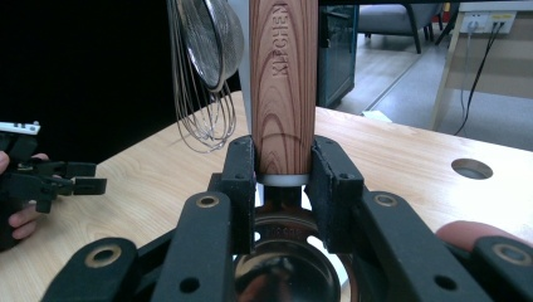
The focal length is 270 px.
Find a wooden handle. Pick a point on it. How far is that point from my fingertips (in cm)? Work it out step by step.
Where the fingertips would meet: pixel (287, 171), depth ≈ 11.2 cm
Wooden handle: pixel (283, 19), depth ≈ 9.0 cm
Forward = object depth - fingertip depth = 9.0 - 11.2 = -2.2 cm
Right of the fingertips ≈ -0.3 cm
Down from the fingertips ≈ -5.2 cm
Total distance = √(forward² + right² + down²) = √((-2.2)² + (-0.3)² + (-5.2)²) = 5.7 cm
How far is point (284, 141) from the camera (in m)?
0.10
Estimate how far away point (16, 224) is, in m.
0.36
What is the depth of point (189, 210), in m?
0.07
